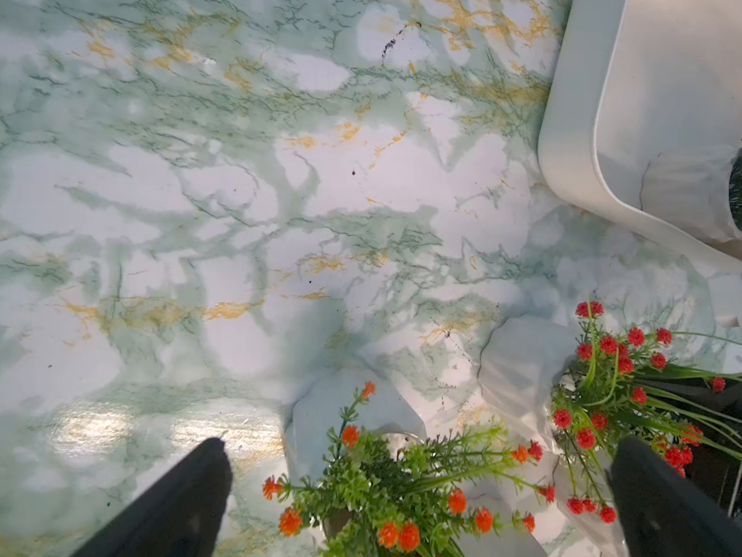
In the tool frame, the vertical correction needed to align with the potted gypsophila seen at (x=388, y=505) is 9 cm down.
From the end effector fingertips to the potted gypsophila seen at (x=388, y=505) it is 10 cm.
